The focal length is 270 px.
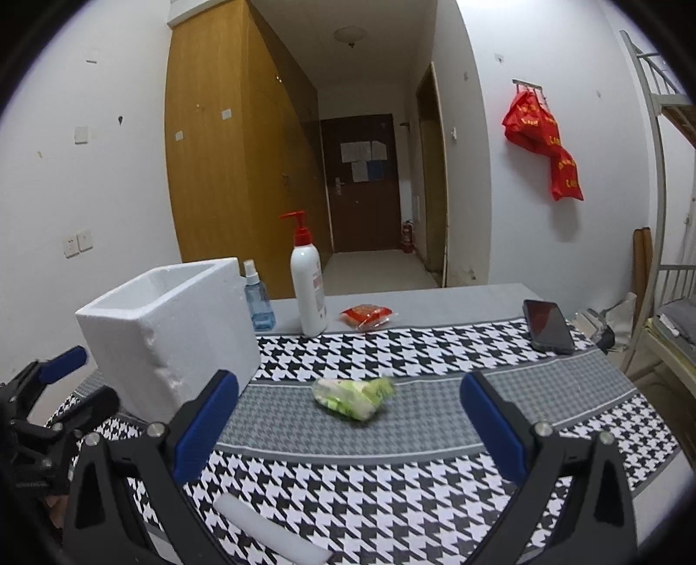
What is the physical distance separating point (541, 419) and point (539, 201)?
1350 mm

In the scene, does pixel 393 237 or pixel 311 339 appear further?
pixel 393 237

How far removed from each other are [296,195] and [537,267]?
199.0 cm

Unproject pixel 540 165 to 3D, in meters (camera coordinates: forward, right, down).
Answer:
(1.006, 1.008, -0.687)

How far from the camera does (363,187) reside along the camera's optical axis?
11.912ft

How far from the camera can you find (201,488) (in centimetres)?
17.8

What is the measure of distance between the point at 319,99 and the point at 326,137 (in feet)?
2.173

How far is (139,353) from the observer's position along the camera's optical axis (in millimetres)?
182

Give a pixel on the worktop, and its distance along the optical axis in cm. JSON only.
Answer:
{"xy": [435, 430], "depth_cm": 23.6}

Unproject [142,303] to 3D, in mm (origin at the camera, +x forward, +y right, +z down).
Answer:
(307, -304, 11)

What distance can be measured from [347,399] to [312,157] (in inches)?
124.73

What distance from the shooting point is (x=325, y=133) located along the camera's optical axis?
3.342m

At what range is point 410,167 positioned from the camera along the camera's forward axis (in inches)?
130.82

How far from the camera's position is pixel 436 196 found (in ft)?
8.375

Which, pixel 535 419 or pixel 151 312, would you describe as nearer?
pixel 151 312

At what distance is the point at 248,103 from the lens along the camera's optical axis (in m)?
1.185

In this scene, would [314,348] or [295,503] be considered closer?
[295,503]

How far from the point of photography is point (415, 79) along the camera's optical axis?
209.0cm
